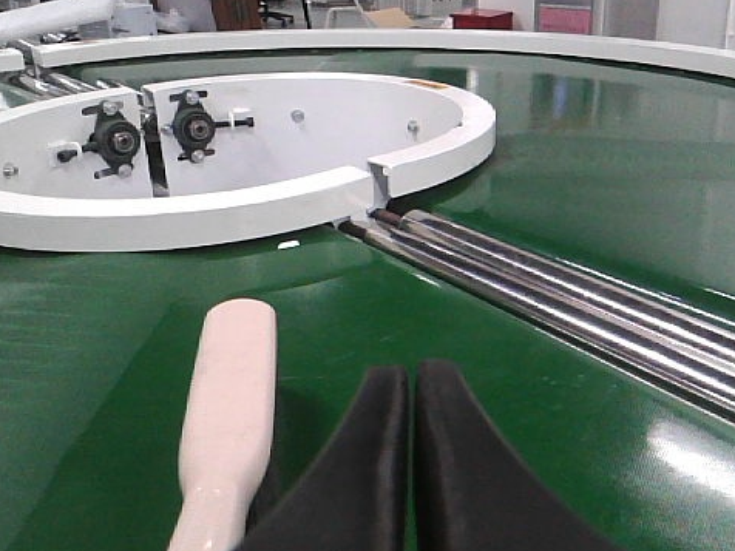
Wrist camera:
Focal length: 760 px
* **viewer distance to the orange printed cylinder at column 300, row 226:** no orange printed cylinder in this image
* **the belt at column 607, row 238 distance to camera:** 25.0 in
